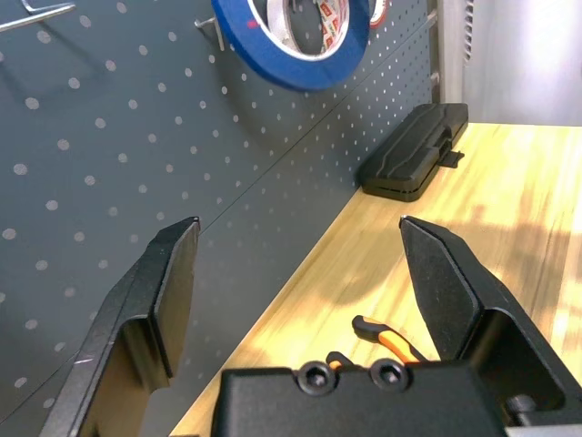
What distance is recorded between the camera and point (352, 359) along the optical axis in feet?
0.99

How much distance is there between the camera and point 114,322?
2.98 inches

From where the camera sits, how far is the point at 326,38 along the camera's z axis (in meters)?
0.36

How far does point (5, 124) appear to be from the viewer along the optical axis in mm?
180

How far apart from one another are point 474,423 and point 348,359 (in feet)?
0.86

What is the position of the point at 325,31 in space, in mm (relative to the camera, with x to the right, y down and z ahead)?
(35, -194, 364)

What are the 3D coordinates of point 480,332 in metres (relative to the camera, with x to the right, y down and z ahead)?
(0.045, 0.027, 0.085)

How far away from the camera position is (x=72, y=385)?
0.209ft

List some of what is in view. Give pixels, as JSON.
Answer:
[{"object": "black case", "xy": [414, 160]}]

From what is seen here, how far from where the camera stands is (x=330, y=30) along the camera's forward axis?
14.37 inches

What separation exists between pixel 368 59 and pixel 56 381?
0.46 m

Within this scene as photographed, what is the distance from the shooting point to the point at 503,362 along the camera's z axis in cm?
8.1

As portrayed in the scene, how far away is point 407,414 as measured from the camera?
0.06 meters
